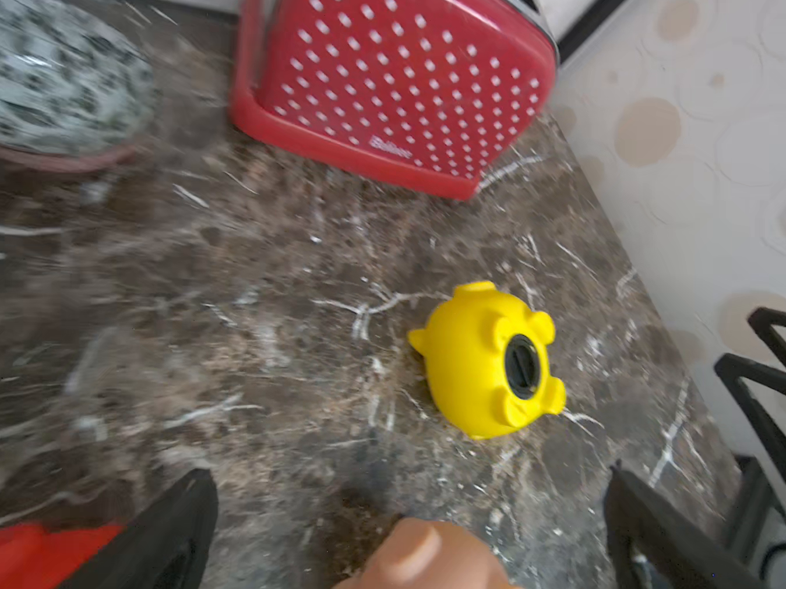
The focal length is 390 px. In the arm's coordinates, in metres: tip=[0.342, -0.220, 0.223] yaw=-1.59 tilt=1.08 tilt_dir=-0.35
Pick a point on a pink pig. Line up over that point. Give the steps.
Pink pig: at (432, 574)
Where the gripper would land: (242, 502)
Error right in the image ≈ 0.090 m
Error up in the image ≈ -0.032 m
Image right, in the arm's axes = (cos(yaw), sin(yaw)) = (cos(-1.59), sin(-1.59)) = (-0.019, -1.000)
Image up, in the arm's axes = (-sin(yaw), cos(yaw)) = (1.000, -0.019)
Move = error right * image right + error up * image up = 0.090 * (-0.019, -1.000) + (-0.032) * (1.000, -0.019) = (-0.034, -0.089) m
New position = tip + move = (0.342, -0.220) + (-0.034, -0.089) = (0.308, -0.309) m
Length of the move = sqrt((-0.034)^2 + (-0.089)^2) = 0.095 m
Lined up already (within 0.02 m)? 0.095 >= 0.02, so no
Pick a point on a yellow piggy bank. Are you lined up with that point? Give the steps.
Yellow piggy bank: at (482, 341)
Where the gripper would land: (242, 502)
Error right in the image ≈ 0.128 m
Error up in the image ≈ 0.095 m
Image right, in the arm's axes = (cos(yaw), sin(yaw)) = (cos(-1.59), sin(-1.59)) = (-0.019, -1.000)
Image up, in the arm's axes = (-sin(yaw), cos(yaw)) = (1.000, -0.019)
Move = error right * image right + error up * image up = 0.128 * (-0.019, -1.000) + 0.095 * (1.000, -0.019) = (0.093, -0.130) m
New position = tip + move = (0.342, -0.220) + (0.093, -0.130) = (0.435, -0.350) m
Length of the move = sqrt(0.093^2 + (-0.130)^2) = 0.160 m
Lined up (within 0.02 m)? 0.160 >= 0.02, so no
